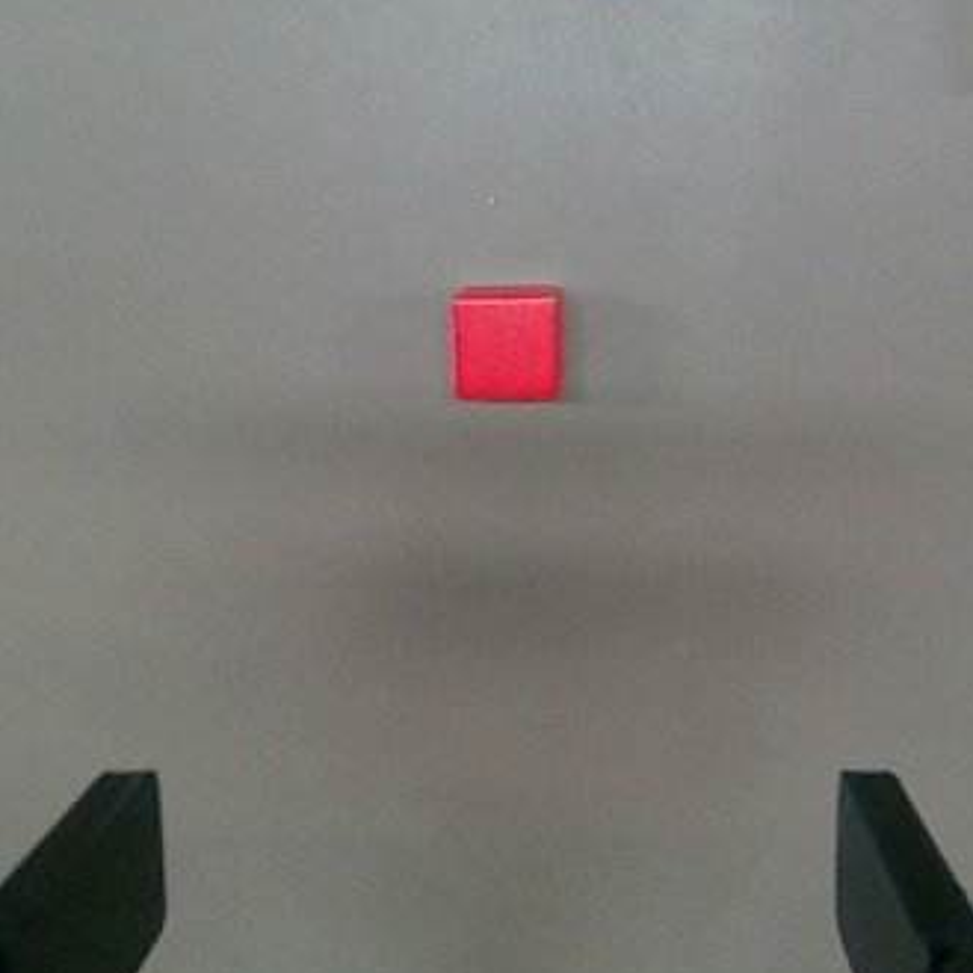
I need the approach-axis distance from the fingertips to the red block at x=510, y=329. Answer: About 375 millimetres, forward only.
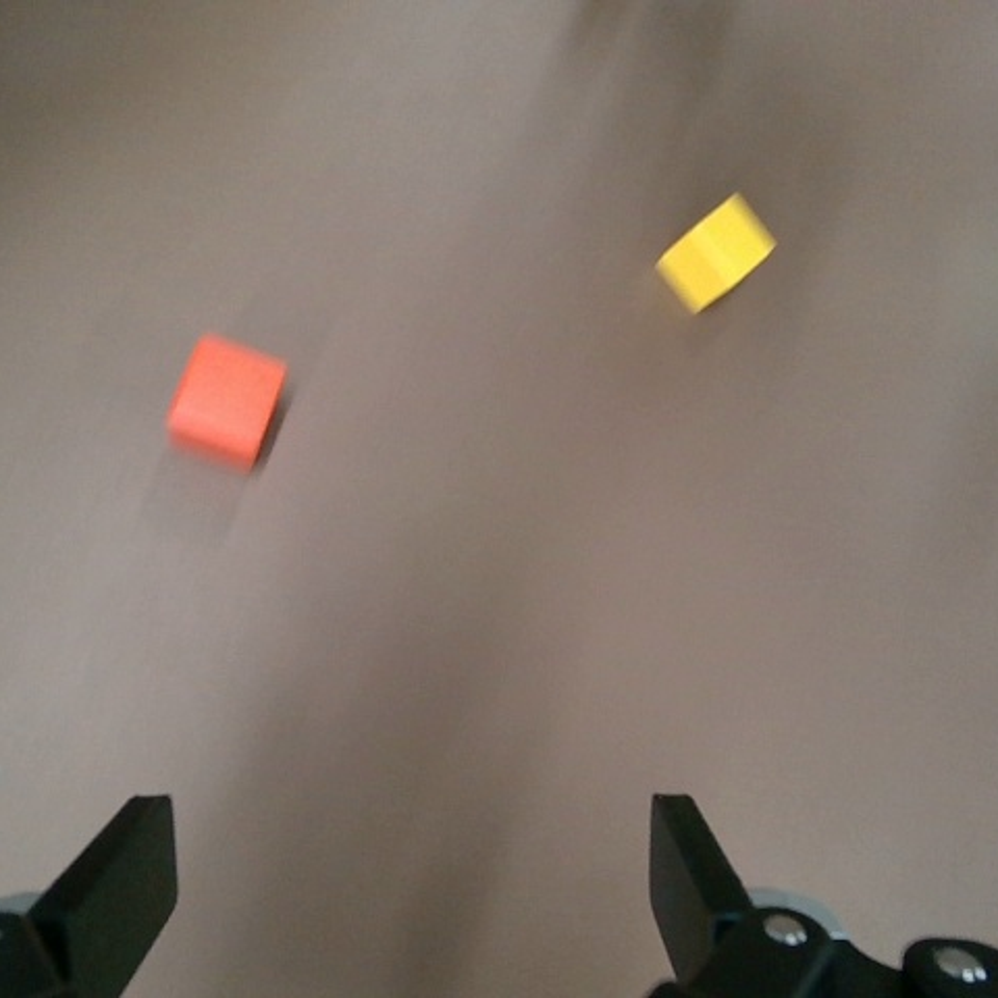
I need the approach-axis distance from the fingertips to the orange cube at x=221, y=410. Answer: About 288 millimetres, forward only.
